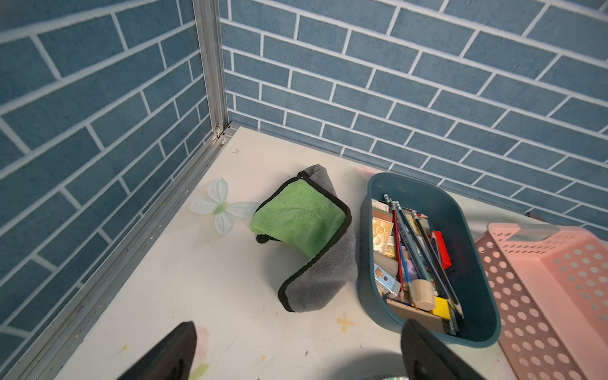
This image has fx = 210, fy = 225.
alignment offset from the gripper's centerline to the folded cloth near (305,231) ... 1.2cm right, 8.9cm down
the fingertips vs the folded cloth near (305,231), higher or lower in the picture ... lower
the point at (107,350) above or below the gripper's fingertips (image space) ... below
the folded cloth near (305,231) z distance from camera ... 31.3cm
